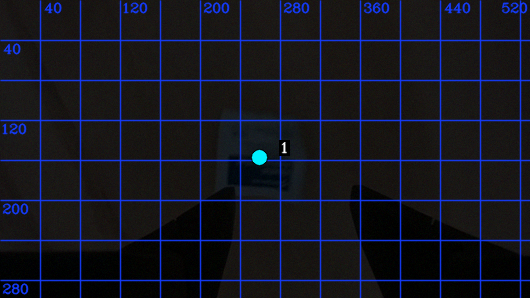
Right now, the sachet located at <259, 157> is 0.046 m from the gripper tips.
